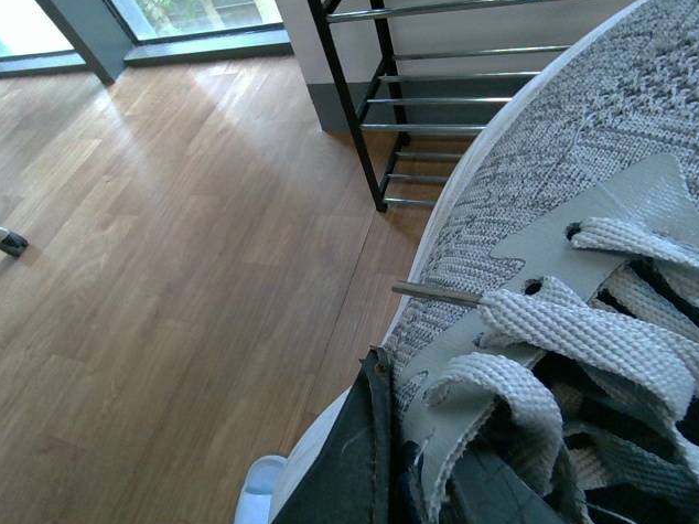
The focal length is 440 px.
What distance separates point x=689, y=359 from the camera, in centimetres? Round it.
7 cm.
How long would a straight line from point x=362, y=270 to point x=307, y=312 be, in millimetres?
114 mm.
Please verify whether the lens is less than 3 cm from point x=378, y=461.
No.
